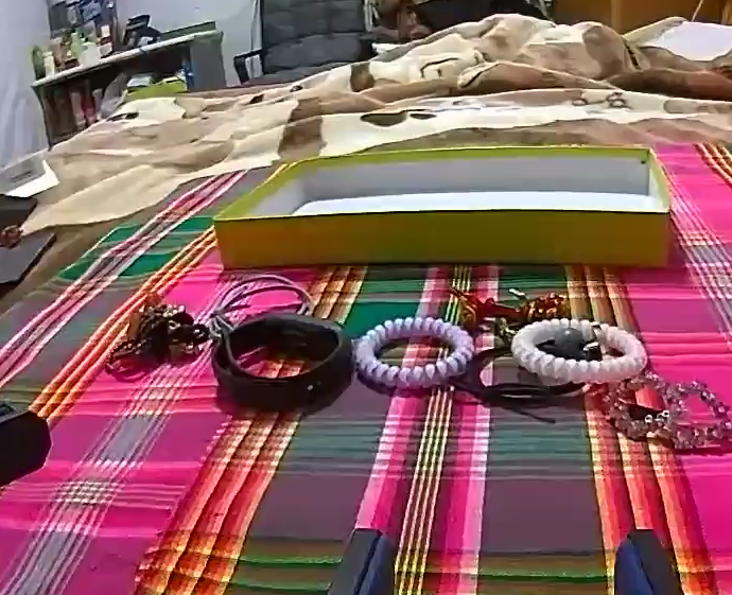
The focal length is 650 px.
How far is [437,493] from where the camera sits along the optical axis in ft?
0.684

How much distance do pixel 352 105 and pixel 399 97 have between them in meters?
0.158

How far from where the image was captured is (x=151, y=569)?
0.643 ft

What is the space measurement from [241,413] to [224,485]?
47 mm

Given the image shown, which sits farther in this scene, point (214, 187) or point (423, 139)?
point (423, 139)

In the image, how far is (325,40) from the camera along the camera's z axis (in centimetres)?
262.7

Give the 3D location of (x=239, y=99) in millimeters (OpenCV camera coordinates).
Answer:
(-347, -523, 1654)

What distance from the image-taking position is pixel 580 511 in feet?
0.617

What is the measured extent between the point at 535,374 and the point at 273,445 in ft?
0.364

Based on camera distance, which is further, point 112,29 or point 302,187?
point 112,29

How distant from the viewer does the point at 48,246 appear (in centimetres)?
80.0

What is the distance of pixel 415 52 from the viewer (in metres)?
1.605

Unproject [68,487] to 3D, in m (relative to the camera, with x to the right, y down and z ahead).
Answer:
(-0.126, 0.072, 0.242)

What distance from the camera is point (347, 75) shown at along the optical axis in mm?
1486

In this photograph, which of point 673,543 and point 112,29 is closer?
point 673,543

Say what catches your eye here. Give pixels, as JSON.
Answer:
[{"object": "clear bead bracelet", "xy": [664, 410]}]

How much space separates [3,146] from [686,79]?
90.19 inches

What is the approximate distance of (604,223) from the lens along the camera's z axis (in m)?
0.337
